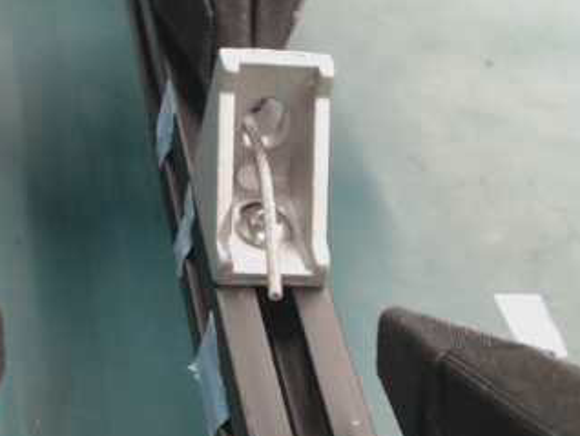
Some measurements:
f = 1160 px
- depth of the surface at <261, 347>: 18 centimetres.
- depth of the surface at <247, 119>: 20 centimetres.
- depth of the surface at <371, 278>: 26 centimetres.
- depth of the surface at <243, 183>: 20 centimetres.
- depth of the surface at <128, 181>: 26 centimetres.
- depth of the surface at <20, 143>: 26 centimetres.
